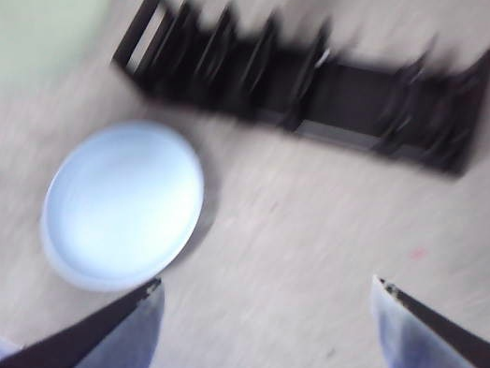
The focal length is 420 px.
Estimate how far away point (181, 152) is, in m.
0.51
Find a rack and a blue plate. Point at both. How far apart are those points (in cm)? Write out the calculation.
Rack: at (316, 87), depth ≈ 49.8 cm
Blue plate: at (123, 203), depth ≈ 51.1 cm
Offset across the image ≈ 26.9 cm
Depth offset = 51.1 - 49.8 = 1.3 cm
Total distance = sqrt(offset across the image^2 + depth offset^2) = sqrt(26.9^2 + 1.3^2) = 26.9 cm
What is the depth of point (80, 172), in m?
0.53
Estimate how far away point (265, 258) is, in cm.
45.7
